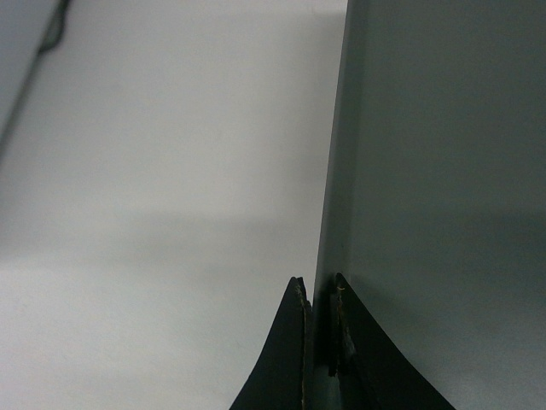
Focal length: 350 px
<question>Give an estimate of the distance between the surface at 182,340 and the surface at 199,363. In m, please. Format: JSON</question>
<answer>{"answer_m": 0.014}</answer>
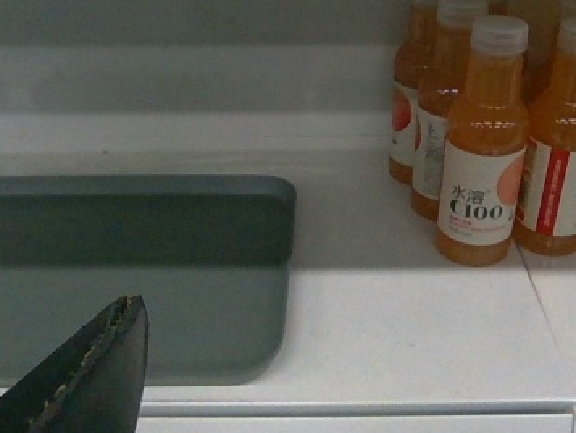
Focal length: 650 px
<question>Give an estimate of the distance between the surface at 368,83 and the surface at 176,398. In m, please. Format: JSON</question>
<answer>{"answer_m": 0.356}</answer>
